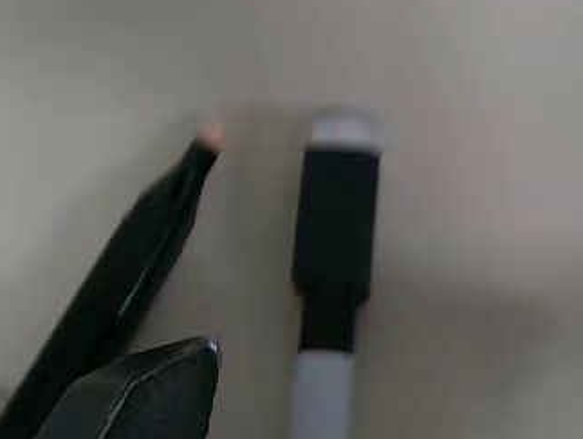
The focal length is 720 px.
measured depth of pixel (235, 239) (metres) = 0.126
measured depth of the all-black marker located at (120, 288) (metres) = 0.122
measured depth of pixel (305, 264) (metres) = 0.119
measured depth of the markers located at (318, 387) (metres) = 0.114
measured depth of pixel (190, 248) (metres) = 0.126
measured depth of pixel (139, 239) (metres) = 0.125
